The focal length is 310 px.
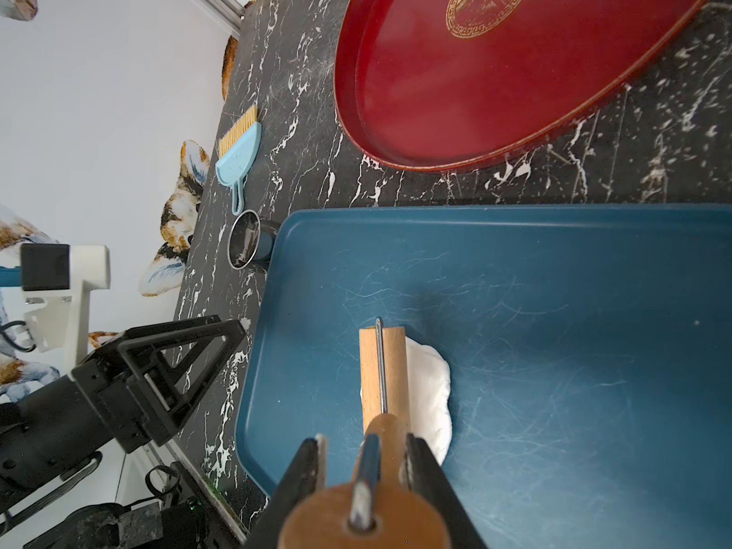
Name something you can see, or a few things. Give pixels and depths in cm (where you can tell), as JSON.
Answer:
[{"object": "wooden roller", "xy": [383, 375]}, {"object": "dough", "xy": [431, 395], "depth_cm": 21.6}, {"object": "blue tray", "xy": [604, 285], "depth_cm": 17.3}]

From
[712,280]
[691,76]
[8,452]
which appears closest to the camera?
[712,280]

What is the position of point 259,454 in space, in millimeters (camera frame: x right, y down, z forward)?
(-118, 187, 339)

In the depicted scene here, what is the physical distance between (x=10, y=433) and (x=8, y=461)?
17 millimetres

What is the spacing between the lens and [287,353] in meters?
0.335

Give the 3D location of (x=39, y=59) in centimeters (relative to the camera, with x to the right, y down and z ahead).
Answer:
(-49.1, -30.2, 46.2)

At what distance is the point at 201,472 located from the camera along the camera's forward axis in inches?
16.37

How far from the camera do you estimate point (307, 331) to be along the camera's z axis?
32.1 cm

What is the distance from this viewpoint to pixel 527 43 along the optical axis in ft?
0.757

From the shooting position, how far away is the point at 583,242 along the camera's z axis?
0.601ft

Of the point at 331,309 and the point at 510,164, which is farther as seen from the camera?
the point at 331,309

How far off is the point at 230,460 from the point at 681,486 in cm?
41.2

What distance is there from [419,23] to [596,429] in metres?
0.346

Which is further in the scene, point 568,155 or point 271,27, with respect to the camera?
point 271,27

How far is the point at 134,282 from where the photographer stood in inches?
22.69

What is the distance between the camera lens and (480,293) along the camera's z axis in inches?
8.47

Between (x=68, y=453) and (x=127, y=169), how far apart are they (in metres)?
0.500

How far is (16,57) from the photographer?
17.54 inches
